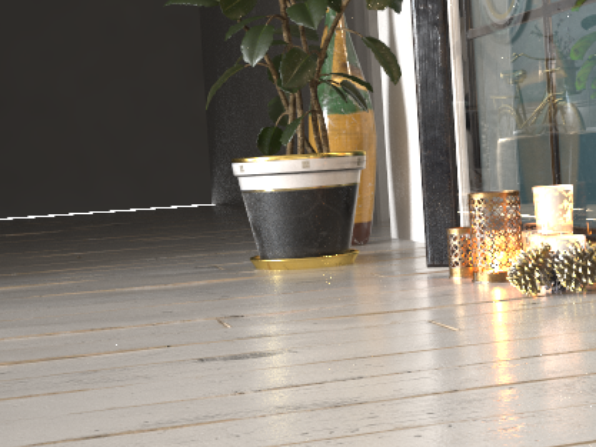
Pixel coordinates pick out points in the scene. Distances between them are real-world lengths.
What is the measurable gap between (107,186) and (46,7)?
1377 mm

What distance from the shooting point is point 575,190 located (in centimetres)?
275

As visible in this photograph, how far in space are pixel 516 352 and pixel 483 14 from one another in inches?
52.0

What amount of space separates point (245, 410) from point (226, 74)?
6.81 ft

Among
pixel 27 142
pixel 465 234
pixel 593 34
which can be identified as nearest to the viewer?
pixel 593 34

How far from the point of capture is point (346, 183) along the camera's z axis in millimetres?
3305

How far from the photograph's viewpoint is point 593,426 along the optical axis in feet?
3.96

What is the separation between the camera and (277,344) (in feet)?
6.37

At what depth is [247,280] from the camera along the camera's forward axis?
3093 mm

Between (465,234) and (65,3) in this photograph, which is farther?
(65,3)

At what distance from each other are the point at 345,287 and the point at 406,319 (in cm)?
59

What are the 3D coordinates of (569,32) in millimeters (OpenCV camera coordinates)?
(595, -422, 2726)

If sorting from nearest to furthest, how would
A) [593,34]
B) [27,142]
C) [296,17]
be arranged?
[593,34] < [296,17] < [27,142]

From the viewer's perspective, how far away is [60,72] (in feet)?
31.4

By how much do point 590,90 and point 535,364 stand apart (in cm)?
127

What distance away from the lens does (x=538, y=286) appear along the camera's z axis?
2287 millimetres

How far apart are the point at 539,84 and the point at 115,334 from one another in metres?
1.13

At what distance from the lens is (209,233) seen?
543cm

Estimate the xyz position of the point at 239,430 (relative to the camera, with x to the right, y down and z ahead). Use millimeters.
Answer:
(-59, 215, 1336)

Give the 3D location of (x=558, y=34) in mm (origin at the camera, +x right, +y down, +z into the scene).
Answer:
(572, -417, 2740)

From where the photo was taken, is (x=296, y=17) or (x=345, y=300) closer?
(x=345, y=300)

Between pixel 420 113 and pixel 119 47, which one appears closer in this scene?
pixel 420 113

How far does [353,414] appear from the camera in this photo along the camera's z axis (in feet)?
4.47
